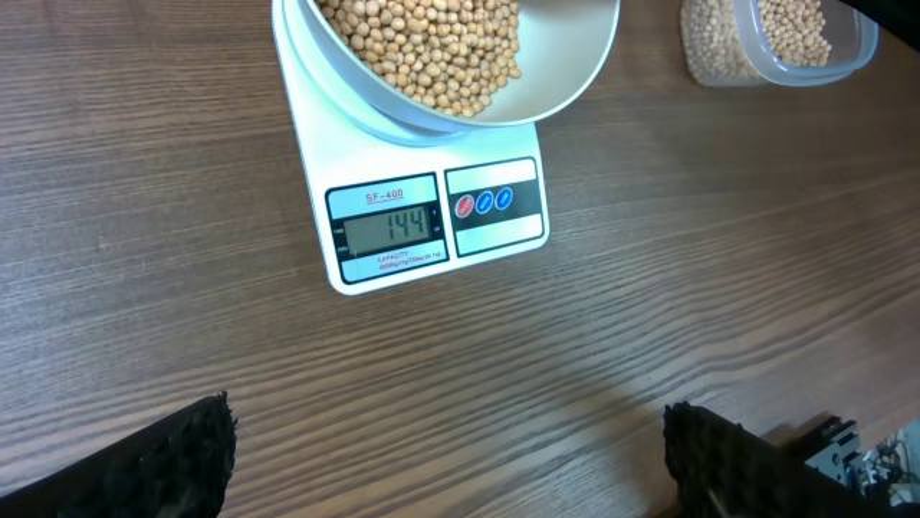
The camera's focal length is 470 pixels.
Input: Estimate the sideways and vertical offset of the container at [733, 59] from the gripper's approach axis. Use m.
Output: right by 0.212m, up by 0.054m
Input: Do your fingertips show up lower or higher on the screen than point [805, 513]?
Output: higher
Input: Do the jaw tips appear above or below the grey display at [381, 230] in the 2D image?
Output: below
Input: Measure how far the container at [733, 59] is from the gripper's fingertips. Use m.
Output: approximately 0.389m
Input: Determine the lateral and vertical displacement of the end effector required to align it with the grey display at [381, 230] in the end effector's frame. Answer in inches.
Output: left by 1.8in, down by 1.3in
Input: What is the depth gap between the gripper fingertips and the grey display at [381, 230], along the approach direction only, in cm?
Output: approximately 18.2cm
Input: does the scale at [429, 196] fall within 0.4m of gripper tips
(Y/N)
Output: Y
